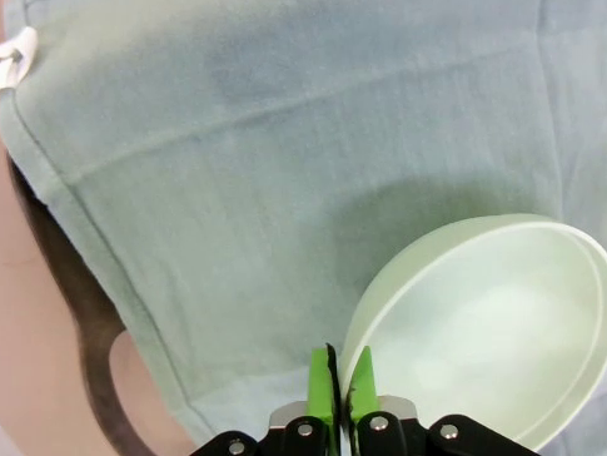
Which is farther out, pixel [172, 371] or pixel [117, 108]?
Answer:
pixel [172, 371]
Please report the distance between the lens and pixel [179, 168]. [millimetres]
Answer:
155 mm
Depth to pixel [452, 341], please. [millimetres]
Answer:
169 mm
